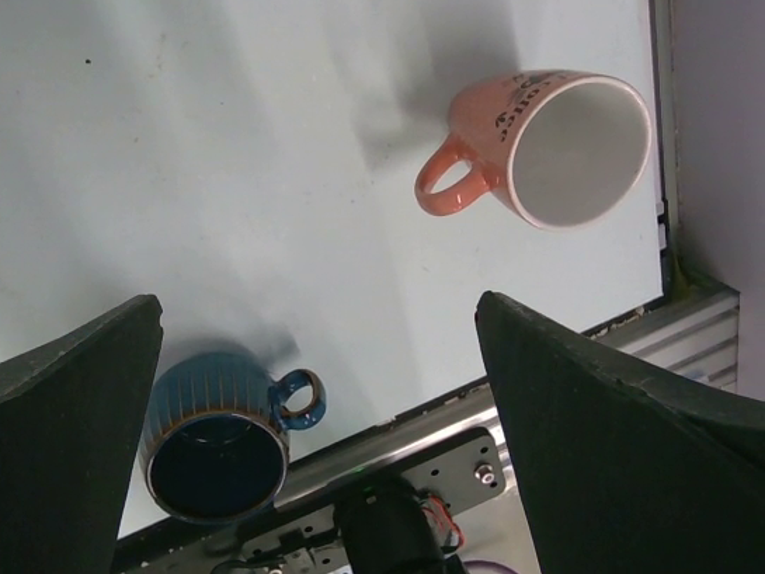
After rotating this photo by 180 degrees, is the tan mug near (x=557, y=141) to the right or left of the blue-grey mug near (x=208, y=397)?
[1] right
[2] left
[2]
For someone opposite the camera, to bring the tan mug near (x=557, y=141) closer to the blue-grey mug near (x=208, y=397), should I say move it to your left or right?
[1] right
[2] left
[1]
